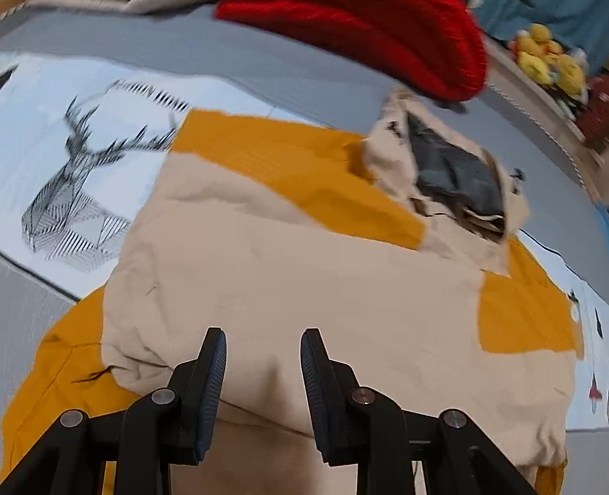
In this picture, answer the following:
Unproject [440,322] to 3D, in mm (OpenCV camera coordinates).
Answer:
(129, 68, 266)

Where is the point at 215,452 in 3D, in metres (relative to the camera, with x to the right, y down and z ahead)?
(-0.054, 0.133, 0.164)

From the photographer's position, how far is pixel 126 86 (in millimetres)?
310

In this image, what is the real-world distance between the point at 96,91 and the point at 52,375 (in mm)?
341

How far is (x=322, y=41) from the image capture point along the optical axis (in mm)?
519

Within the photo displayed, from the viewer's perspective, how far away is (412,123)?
0.428 metres

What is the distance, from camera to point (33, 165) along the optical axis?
21.9 centimetres

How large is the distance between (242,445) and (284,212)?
0.174 meters

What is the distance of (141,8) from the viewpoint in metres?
0.413

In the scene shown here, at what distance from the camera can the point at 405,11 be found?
1.380 feet

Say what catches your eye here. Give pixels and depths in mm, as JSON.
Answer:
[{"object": "printed mat", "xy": [12, 155], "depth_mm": 214}, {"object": "hood", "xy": [453, 165], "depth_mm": 348}, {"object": "red knit", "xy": [357, 14], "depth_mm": 456}]

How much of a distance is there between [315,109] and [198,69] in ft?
0.580

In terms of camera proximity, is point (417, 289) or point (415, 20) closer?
point (417, 289)

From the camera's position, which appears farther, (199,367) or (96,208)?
(96,208)

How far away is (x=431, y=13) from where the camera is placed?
0.403 m

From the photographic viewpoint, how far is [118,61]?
0.337 metres

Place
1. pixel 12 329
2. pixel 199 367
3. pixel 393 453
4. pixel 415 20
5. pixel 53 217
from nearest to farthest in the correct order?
1. pixel 393 453
2. pixel 199 367
3. pixel 12 329
4. pixel 53 217
5. pixel 415 20

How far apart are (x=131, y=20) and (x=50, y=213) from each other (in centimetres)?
48.1
